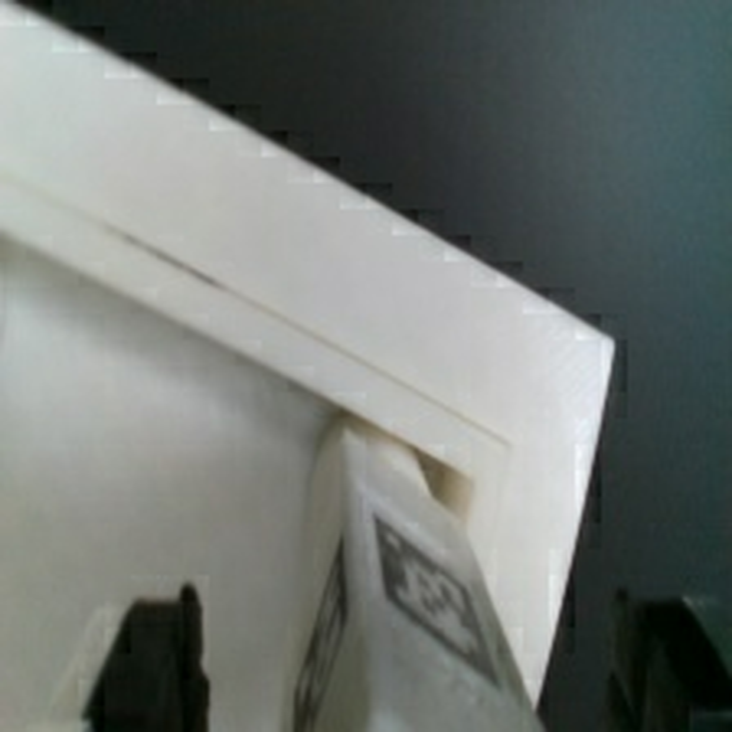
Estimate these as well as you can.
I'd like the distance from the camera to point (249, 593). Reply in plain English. Roughly 14.5 cm from the viewpoint.
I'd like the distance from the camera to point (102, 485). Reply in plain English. Roughly 13.8 cm from the viewpoint.
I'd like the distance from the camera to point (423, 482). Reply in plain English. Roughly 12.4 cm from the viewpoint.
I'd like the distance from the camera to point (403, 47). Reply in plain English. Roughly 13.8 cm from the viewpoint.
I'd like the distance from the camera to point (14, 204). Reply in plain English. Roughly 10.6 cm from the viewpoint.
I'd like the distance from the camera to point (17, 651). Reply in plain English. Roughly 14.0 cm from the viewpoint.
